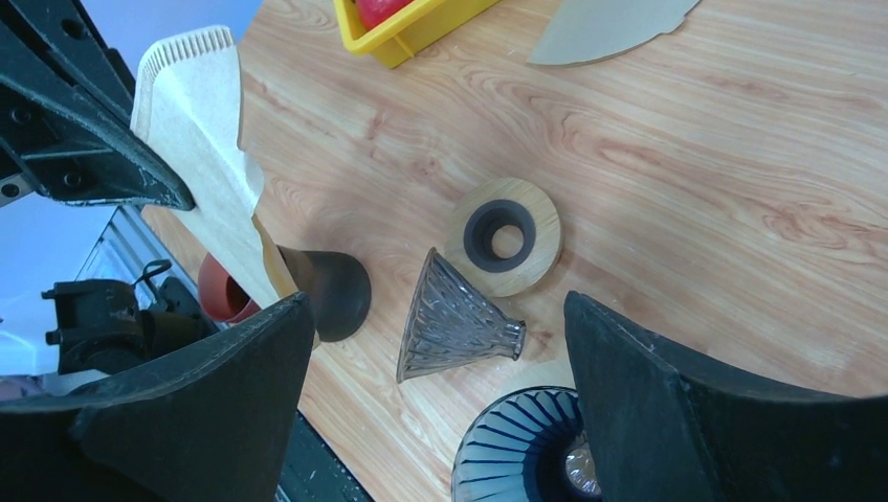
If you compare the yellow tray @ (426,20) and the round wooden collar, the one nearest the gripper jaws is the round wooden collar.
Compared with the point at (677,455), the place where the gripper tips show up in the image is higher.
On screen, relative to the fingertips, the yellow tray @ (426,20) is higher.
